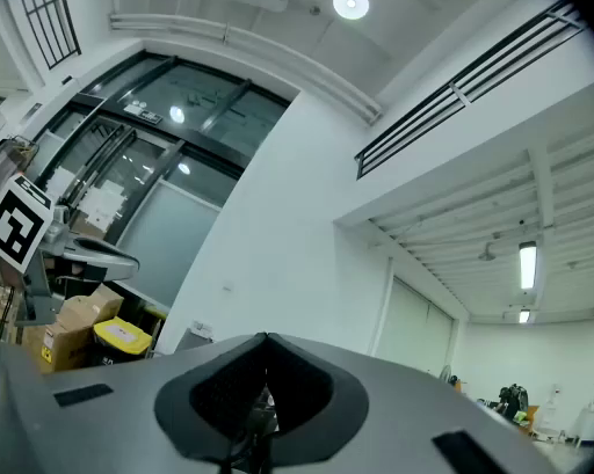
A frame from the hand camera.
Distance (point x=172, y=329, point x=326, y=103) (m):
4.05
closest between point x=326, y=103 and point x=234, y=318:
point x=234, y=318
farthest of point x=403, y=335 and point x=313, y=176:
point x=403, y=335
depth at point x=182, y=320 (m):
1.18
